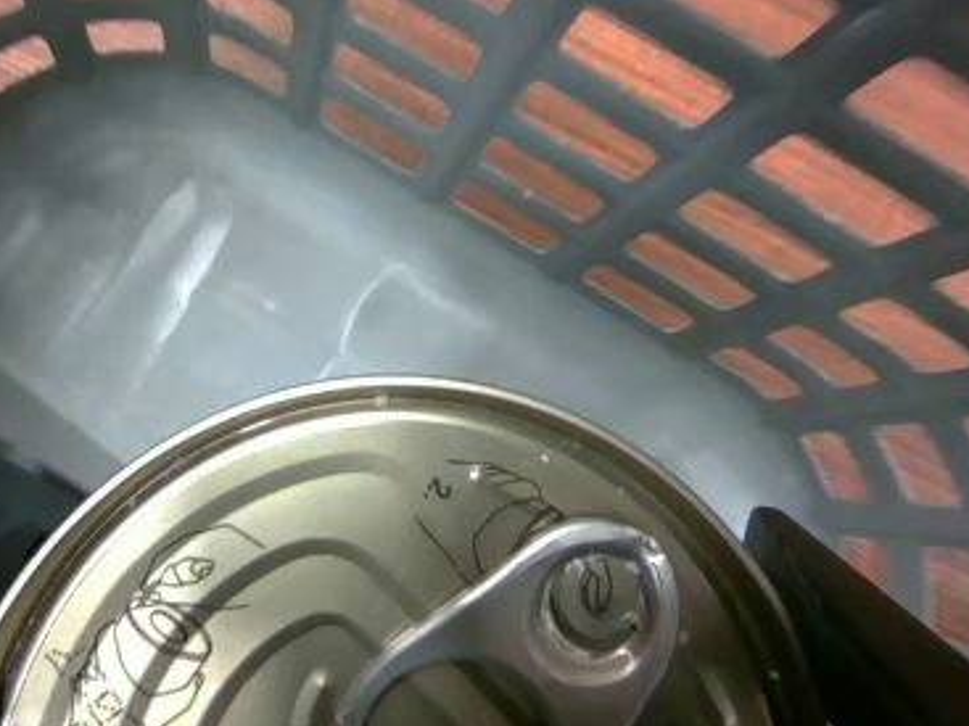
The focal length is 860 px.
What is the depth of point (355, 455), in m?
0.08
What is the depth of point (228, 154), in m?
0.21
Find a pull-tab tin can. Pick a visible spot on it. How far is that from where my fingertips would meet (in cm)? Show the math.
Where the fingertips would meet: pixel (393, 566), depth ~ 9.5 cm
Pull-tab tin can: pixel (392, 561), depth ~ 7.7 cm
Ahead = object depth - fingertip depth = 7.7 - 9.5 = -1.8 cm
Right of the fingertips ~ 0.0 cm
Down from the fingertips ~ -0.7 cm
Straight-line distance = sqrt(ahead**2 + right**2 + down**2) = sqrt((-1.8)**2 + 0.0**2 + (-0.7)**2) = 1.9 cm
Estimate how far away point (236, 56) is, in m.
0.19
